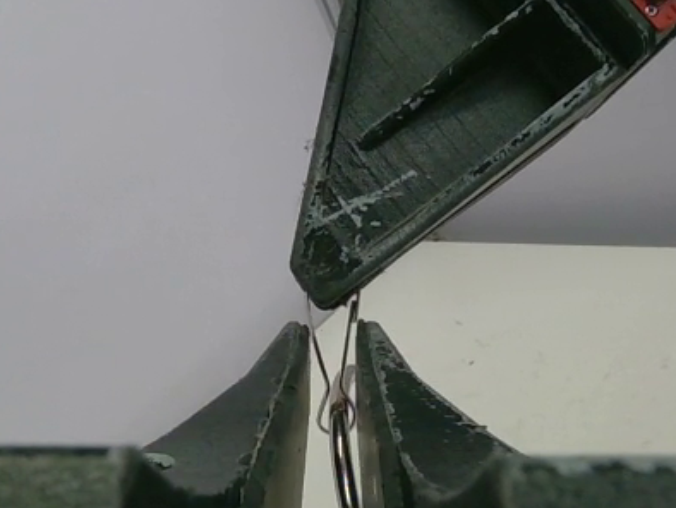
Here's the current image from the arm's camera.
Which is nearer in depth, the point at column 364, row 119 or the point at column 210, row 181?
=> The point at column 364, row 119.
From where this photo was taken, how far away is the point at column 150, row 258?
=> 76.7cm.
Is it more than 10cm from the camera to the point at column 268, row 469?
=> No.
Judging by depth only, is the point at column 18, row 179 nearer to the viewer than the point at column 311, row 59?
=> Yes.
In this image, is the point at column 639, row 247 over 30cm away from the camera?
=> Yes.
